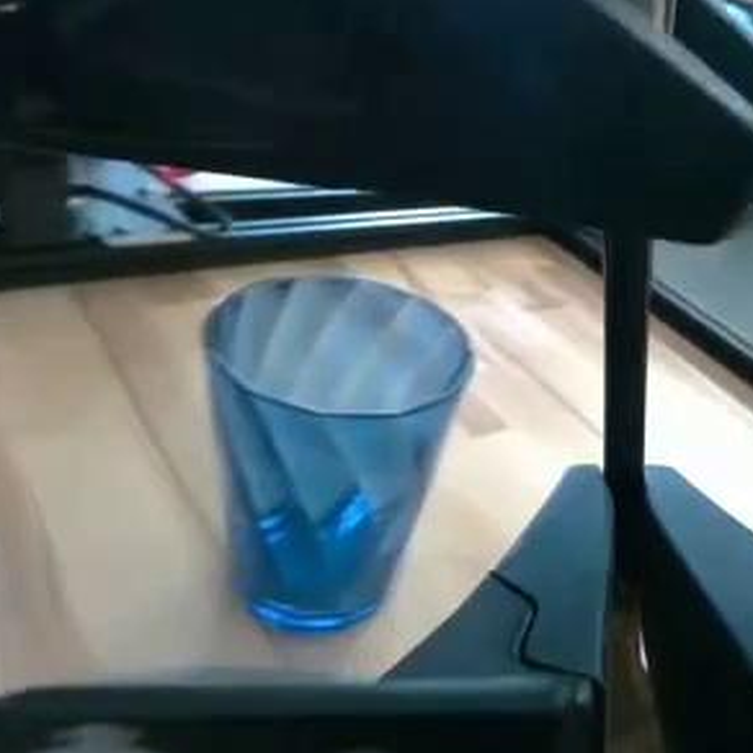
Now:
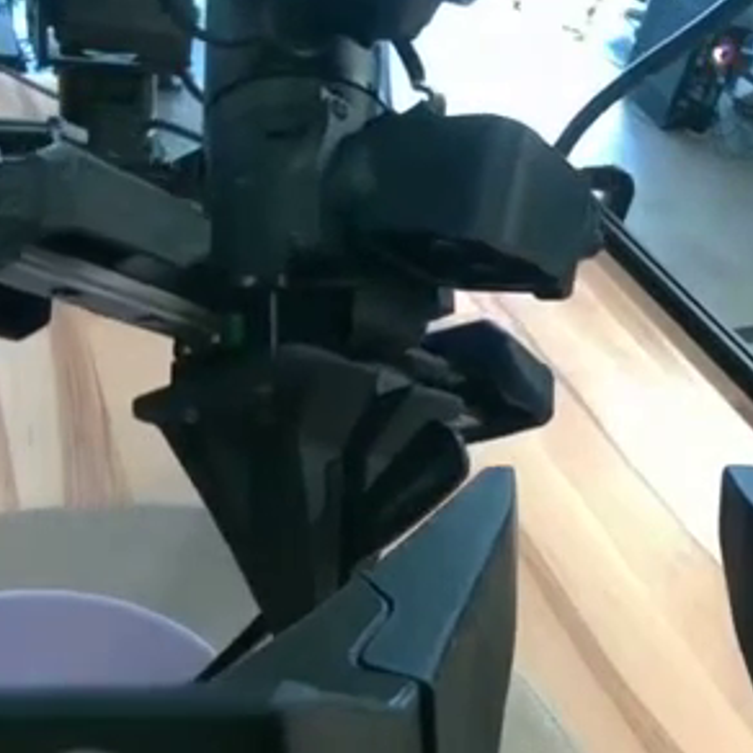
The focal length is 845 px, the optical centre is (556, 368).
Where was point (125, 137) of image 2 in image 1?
[41, 211]
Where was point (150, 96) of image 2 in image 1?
[68, 161]
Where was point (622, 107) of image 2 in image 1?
hidden
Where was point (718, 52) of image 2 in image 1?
hidden
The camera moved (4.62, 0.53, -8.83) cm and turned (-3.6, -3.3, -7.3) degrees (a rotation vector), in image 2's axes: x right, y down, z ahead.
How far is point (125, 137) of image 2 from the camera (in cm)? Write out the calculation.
In image 1: (41, 211)
Lens distortion: small
With the camera's turn undone = (41, 211) rotated by (3.6, 3.3, 7.3) degrees = (125, 101)
Shift in y = 101 - 137 = -36 px
Pixels from centre = 101 - 368 = -267 px
Depth = (focal length · move down - pixels from centre · move ahead) / shift = (845 · 0.53 - (-267) · (-8.83)) / (-36) = (447.85 - 2357.61) / (-36) = -1909.76 / (-36) = 53.0 cm
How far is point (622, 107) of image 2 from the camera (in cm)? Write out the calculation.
In image 1: hidden, so can't triangulate
Depth by eye ≈ 353.5 cm
